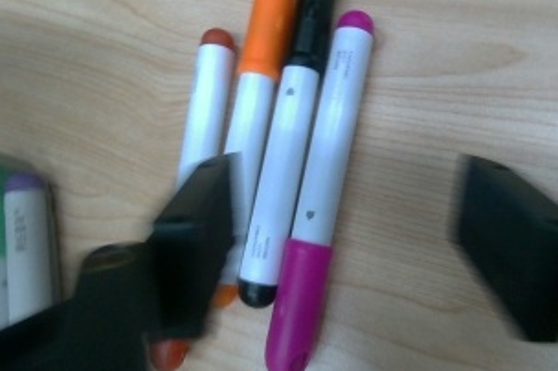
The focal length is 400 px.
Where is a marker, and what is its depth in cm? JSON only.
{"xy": [307, 250], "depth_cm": 13.7}
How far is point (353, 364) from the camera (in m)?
0.141
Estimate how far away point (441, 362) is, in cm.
13.4
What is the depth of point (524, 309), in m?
0.073
